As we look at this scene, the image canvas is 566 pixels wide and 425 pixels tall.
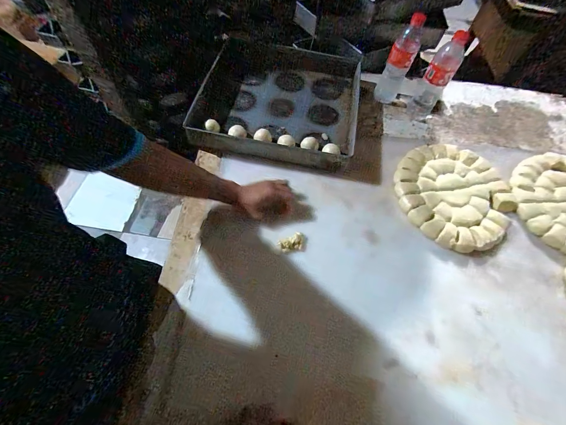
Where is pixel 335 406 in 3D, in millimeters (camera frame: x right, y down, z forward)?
(83, 309, 425)

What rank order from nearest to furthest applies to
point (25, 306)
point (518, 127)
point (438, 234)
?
1. point (25, 306)
2. point (438, 234)
3. point (518, 127)

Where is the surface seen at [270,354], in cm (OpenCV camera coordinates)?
(-2.2, 25.2, 47.2)

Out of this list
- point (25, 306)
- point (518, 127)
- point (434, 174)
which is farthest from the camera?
point (518, 127)

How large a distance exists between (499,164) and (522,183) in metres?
0.071

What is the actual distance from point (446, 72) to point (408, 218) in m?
0.386

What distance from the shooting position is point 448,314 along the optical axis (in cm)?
51.5

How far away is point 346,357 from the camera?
0.463m

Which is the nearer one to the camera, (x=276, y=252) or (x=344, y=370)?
(x=344, y=370)

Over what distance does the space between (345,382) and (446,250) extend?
353 mm

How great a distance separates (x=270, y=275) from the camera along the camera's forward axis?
54.5cm

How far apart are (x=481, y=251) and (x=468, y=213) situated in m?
0.091

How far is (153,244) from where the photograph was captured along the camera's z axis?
5.221 feet

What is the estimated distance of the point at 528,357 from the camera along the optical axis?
19.18 inches

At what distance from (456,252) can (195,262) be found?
1.833 feet

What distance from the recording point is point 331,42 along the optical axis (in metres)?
1.029

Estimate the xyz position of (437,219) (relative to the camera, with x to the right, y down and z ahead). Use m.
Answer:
(0.345, 0.015, 0.595)

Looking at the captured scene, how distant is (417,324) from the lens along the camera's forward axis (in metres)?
0.504

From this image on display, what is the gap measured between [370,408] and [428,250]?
1.073 ft

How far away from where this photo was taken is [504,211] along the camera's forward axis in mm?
632

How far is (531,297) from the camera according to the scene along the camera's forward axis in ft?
1.768

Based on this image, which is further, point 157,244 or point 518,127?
point 157,244
